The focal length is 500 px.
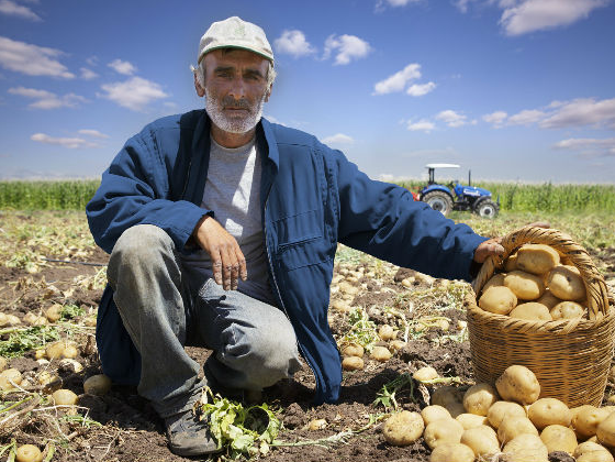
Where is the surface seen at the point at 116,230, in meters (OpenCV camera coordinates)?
(-0.89, 0.00, 2.37)

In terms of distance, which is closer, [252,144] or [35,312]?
[252,144]

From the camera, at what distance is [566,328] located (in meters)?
2.09

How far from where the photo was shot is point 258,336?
237cm

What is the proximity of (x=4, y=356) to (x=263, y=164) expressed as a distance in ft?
7.27

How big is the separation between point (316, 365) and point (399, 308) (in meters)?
2.00

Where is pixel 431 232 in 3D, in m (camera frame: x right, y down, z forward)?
(0.65, 0.01, 2.62)

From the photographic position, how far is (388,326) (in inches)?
147

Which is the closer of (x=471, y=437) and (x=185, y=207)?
(x=471, y=437)

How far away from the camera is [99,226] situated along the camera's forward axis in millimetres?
2456

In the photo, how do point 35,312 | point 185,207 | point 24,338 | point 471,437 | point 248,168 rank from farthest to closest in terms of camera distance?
1. point 35,312
2. point 24,338
3. point 248,168
4. point 185,207
5. point 471,437

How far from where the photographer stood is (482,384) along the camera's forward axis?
2317 mm

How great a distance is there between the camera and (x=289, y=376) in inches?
101

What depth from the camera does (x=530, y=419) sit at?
83.8 inches

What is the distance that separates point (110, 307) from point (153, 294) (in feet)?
1.79

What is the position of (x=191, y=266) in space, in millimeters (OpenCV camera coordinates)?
(-622, 192, 2705)

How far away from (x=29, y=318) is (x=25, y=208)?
22692 millimetres

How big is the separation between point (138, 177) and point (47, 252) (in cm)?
554

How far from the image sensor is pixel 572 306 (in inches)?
88.9

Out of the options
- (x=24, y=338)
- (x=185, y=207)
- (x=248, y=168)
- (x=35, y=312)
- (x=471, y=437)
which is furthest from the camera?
(x=35, y=312)

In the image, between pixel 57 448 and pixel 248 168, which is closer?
pixel 57 448

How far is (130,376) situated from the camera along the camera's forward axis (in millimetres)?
2736

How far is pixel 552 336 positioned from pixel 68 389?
2.50 m
